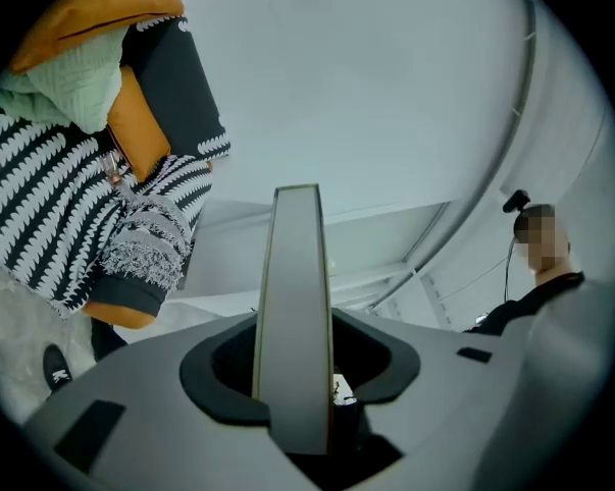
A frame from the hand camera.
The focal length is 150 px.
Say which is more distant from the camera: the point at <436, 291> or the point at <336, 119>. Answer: the point at <436, 291>
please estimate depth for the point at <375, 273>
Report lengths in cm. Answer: about 233.9 cm
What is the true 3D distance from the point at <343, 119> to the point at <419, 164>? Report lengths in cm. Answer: about 57.4 cm
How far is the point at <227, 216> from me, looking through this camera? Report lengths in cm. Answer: about 83.3 cm
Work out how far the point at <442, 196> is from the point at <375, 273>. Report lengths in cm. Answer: about 157.2 cm
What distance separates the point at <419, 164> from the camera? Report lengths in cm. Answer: about 75.0 cm
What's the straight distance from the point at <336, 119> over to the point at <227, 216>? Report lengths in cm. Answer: about 75.3 cm
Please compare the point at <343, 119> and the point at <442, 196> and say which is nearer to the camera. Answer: the point at <343, 119>
